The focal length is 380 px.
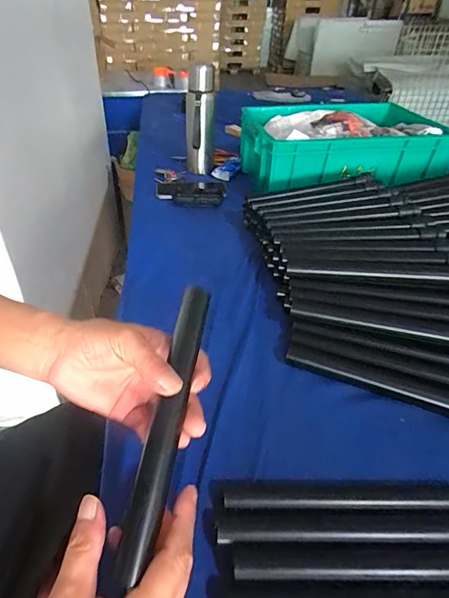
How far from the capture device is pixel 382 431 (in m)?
0.420

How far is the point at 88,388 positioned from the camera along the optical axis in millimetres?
316

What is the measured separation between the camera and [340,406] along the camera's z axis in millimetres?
448

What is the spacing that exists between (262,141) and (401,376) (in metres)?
0.542

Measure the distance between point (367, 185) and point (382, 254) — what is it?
0.225 m

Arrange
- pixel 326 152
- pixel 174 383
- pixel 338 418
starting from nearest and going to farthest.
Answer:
pixel 174 383
pixel 338 418
pixel 326 152

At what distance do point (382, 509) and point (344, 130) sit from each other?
71.9cm

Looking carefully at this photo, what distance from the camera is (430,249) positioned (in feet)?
1.848

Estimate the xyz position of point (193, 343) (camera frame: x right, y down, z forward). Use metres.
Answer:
(-0.031, 0.039, 0.338)

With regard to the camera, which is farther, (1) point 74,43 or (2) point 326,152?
(1) point 74,43

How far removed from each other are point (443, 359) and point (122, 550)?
0.402 meters

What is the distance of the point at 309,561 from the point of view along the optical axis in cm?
29.8

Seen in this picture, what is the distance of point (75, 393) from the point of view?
315mm

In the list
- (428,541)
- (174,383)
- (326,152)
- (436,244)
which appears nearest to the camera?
(174,383)

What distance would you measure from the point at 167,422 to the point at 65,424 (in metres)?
0.285

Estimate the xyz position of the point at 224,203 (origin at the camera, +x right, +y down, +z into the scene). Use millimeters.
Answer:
(-7, -211, 842)

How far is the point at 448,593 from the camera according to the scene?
0.952 feet

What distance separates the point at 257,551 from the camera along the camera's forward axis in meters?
0.300

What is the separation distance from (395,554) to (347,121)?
0.801 meters

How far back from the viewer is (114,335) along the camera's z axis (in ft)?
0.983

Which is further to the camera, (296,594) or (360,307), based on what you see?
(360,307)

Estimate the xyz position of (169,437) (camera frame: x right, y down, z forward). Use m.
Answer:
(-0.047, 0.110, 0.303)

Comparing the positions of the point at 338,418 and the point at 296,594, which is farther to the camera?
the point at 338,418
